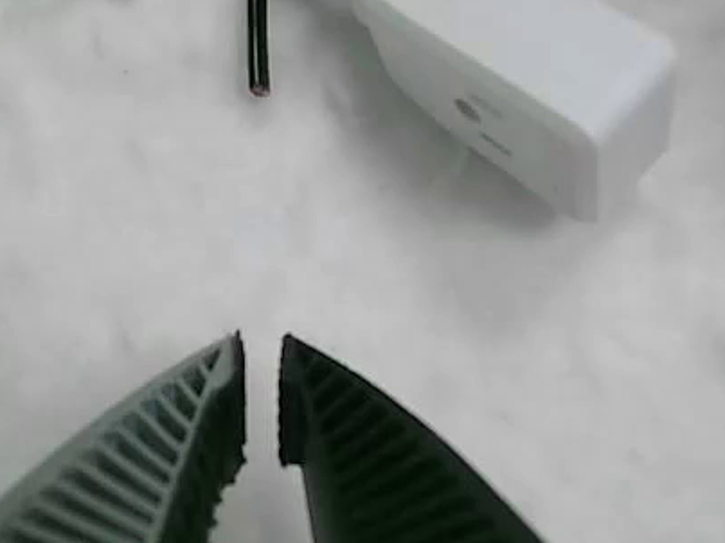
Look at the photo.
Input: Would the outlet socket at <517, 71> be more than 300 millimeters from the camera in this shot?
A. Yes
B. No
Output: B
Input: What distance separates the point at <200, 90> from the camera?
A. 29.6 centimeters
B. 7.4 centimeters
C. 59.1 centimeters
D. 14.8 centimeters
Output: D
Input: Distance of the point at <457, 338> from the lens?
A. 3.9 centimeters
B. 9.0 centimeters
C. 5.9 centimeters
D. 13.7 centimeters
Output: D
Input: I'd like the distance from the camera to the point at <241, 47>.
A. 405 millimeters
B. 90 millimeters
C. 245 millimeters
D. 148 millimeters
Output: D
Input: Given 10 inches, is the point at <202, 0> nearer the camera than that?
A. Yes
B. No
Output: A
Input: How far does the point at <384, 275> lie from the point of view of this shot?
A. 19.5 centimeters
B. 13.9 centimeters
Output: B
